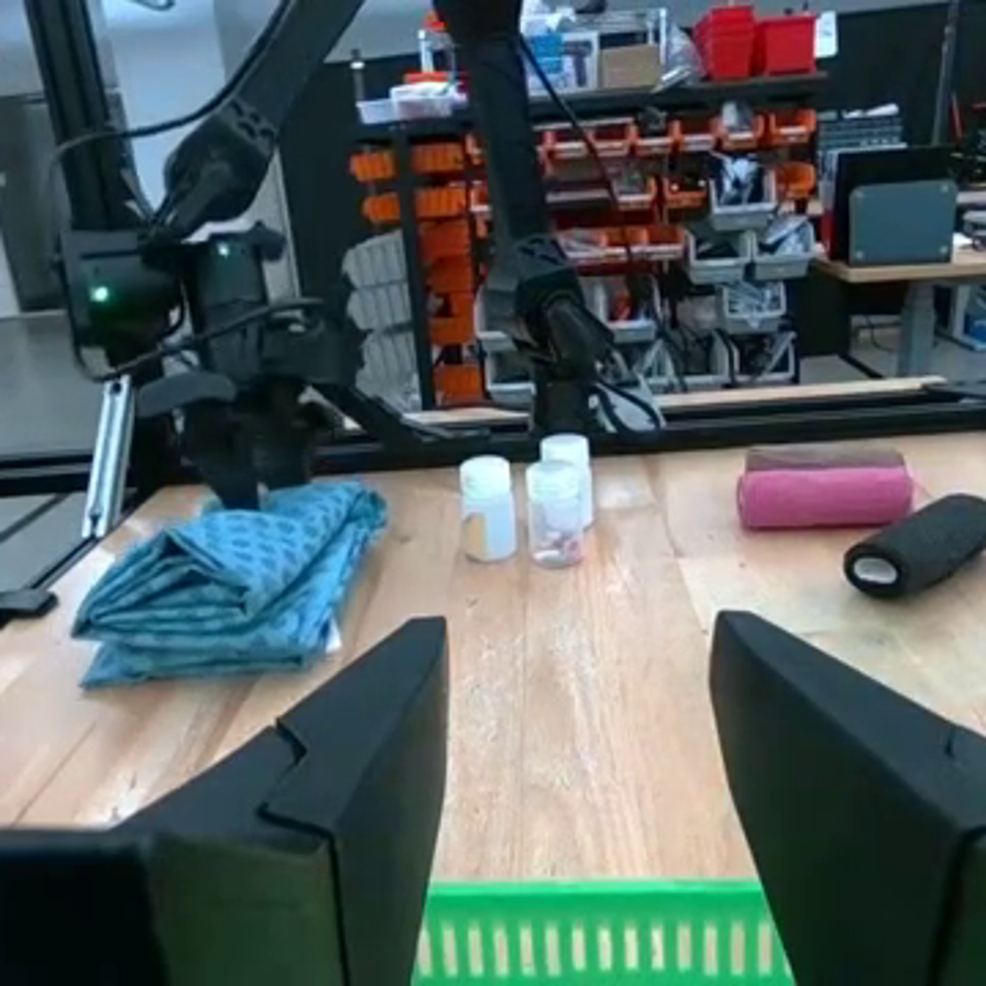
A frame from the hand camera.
- Tell me if the gripper is on the right or left side of the black roll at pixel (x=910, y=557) as shown in the photo.
- Left.
- To end up at the cloth at pixel (x=217, y=601), should the black roll be nudged left or right?
- Left.
- would the gripper's fingertips end up beyond the cloth at pixel (x=217, y=601) after going 70 cm forward?
- Yes.
- i'm wondering: would 20 cm forward take the fingertips past the black roll?
- No.
